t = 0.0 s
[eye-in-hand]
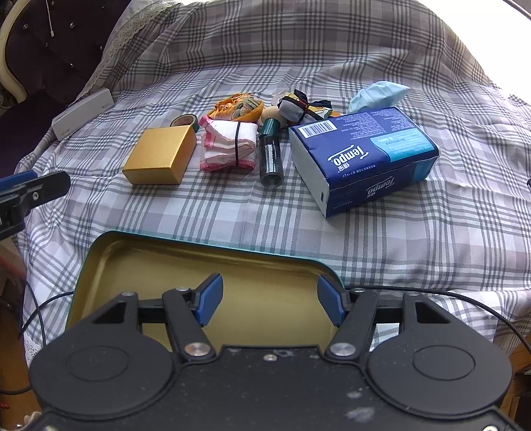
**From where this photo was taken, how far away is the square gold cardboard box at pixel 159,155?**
I'd say 304 mm.

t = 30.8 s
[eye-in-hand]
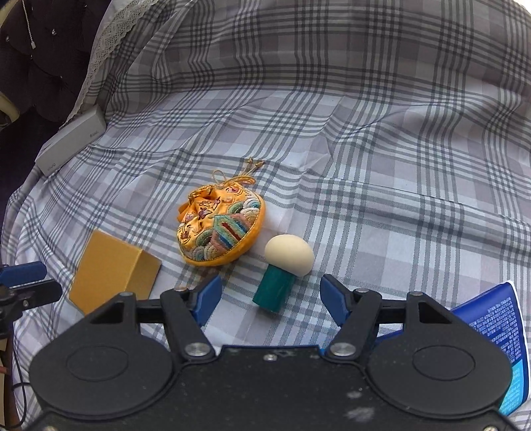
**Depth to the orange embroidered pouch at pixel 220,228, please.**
It's roughly 181 mm from the lens.

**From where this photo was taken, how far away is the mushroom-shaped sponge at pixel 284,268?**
Approximately 178 mm.

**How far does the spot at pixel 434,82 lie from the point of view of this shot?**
About 239 mm from the camera.

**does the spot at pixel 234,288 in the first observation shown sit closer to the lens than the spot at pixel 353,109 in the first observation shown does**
Yep.

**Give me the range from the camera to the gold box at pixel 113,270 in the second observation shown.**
Around 193 mm.

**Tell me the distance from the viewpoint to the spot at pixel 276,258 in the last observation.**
About 177 mm.

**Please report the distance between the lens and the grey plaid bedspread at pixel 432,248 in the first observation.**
Looks like 238 mm.

